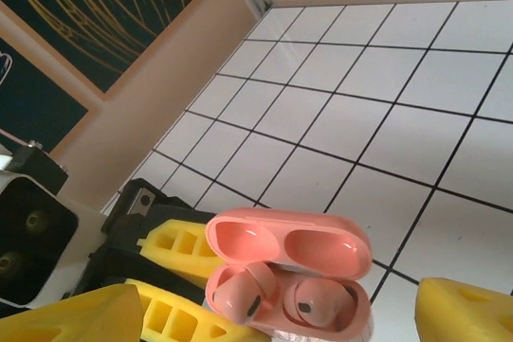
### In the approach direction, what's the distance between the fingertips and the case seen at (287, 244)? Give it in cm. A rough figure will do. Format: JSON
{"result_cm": 3}

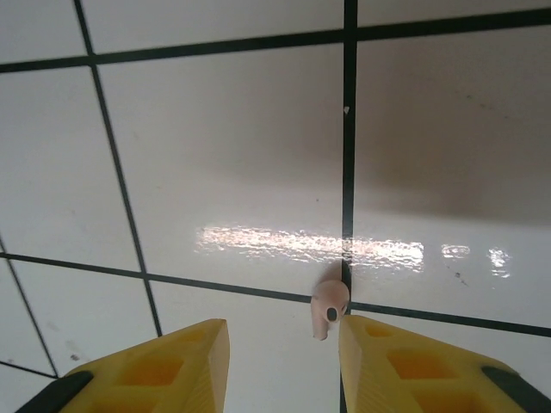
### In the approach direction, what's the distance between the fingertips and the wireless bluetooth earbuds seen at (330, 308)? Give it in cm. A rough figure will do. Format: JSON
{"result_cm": 3}

